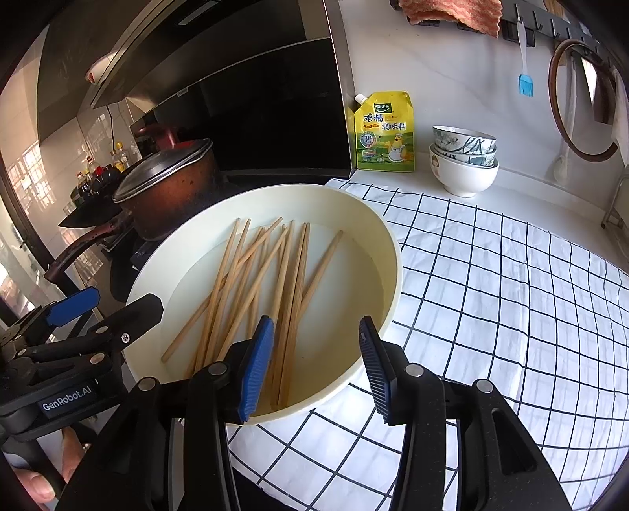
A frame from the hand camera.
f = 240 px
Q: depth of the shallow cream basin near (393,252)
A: 0.195 m
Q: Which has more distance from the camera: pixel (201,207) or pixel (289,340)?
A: Pixel (201,207)
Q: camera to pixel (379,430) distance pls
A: 0.164 m
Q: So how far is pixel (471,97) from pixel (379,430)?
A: 0.543 m
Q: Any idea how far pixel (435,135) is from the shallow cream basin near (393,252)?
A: 0.284 m
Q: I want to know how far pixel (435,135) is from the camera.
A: 0.328 m
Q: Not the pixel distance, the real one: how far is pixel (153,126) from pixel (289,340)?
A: 0.380 m
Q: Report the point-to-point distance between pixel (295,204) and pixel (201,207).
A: 0.144 m
